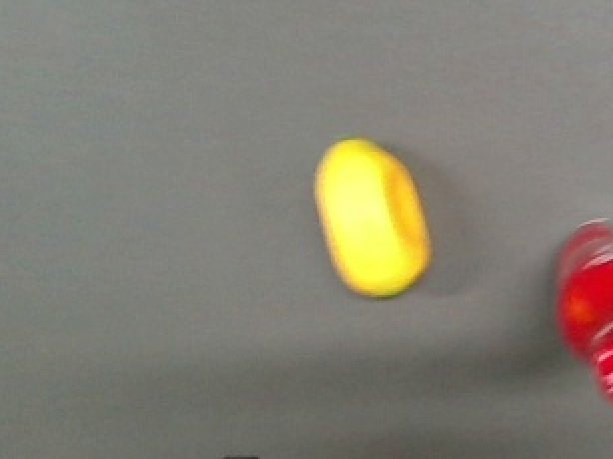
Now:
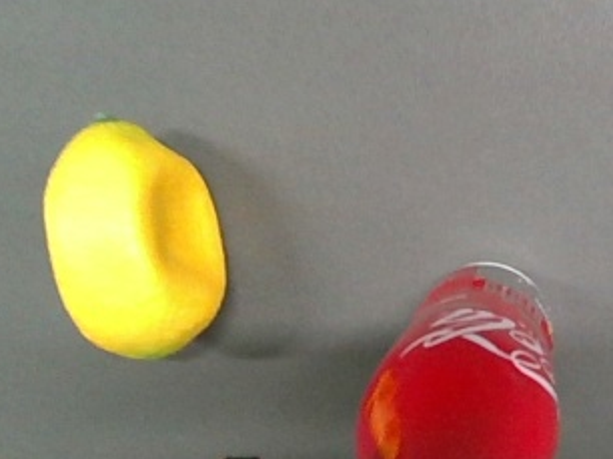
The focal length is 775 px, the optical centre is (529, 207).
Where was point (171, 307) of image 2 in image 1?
[405, 259]
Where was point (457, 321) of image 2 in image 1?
[609, 251]
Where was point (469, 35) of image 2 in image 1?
[581, 65]
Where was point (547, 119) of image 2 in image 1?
out of view
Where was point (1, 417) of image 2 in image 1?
[273, 345]
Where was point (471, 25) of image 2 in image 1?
[583, 58]
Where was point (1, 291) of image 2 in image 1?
[269, 259]
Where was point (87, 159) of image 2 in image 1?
[349, 166]
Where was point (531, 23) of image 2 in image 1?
out of view
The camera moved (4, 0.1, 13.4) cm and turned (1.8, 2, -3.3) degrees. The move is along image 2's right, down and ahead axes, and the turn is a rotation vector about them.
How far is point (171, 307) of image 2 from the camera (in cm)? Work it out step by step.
In image 1: (405, 259)
Lens distortion: small
Corrected for the turn = (405, 259) rotated by (-1.8, -2, 3.3) degrees = (373, 276)
Disparity in x = 373 − 171 = 202 px
Pixels from centre = 373 − 529 = -156 px
Depth = (focal length × move right − pixels from centre × move ahead) / disparity = (775 × 4 − (-156) × 13.4) / 202 = (3100 − (-2090.4)) / 202 = 5190.4 / 202 = 25.7 cm
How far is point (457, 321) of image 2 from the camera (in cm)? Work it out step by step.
In image 1: (609, 251)
Lens distortion: small
Corrected for the turn = (609, 251) rotated by (-1.8, -2, 3.3) degrees = (579, 279)
Disparity in x = 579 − 457 = 122 px
Pixels from centre = 579 − 529 = 50 px
Depth = (focal length × move right − pixels from centre × move ahead) / disparity = (775 × 4 − 50 × 13.4) / 122 = (3100 − 670) / 122 = 2430 / 122 = 19.9 cm
